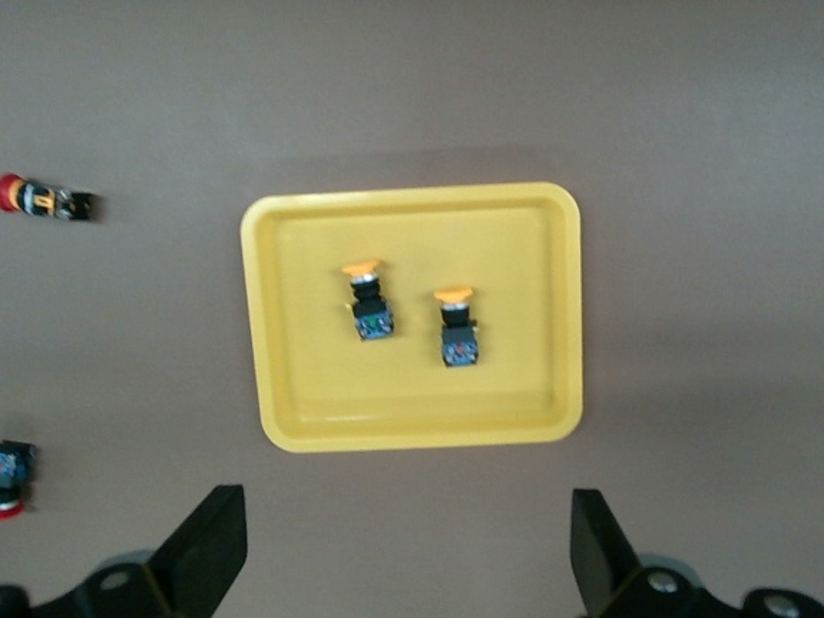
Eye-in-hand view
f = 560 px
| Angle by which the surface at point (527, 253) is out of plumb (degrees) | 89 |
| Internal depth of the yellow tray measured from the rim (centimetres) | 2.4 |
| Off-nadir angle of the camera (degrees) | 11 |
